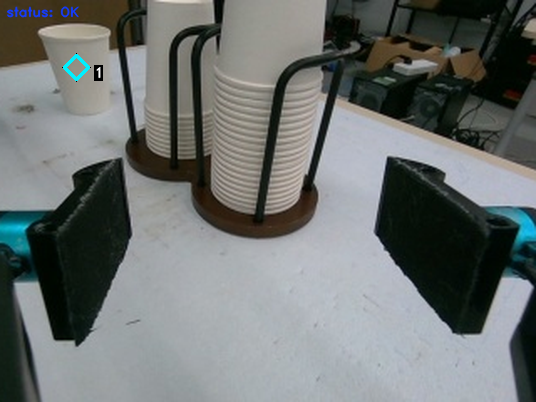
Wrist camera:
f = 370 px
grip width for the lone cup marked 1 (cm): 6
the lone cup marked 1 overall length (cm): 11
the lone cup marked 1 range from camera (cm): 41
